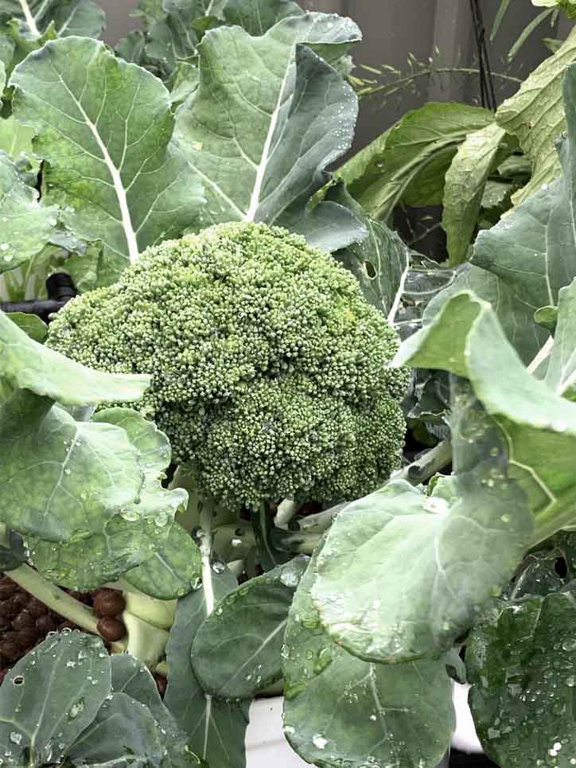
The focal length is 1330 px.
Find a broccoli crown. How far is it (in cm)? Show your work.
Position in the image: (251, 363)
Endpoints: (117, 283), (400, 449)
Apparent size = sqrt((400 - 117)**2 + (449 - 283)**2) = 328 px
True size ~ 15.5 cm
Depth = focal length * true size / apparent size = 1330 * 15.5 / 328 = 62.9 cm
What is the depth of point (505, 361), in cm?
40.2
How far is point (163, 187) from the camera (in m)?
0.694
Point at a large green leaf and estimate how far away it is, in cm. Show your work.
Position in the image: (106, 147)
Endpoints: (51, 42), (153, 243)
Apparent size = sqrt((153 - 51)**2 + (243 - 42)**2) = 225 px
True size ~ 11.6 cm
Depth = focal length * true size / apparent size = 1330 * 11.6 / 225 = 68.6 cm
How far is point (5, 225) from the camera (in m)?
0.576
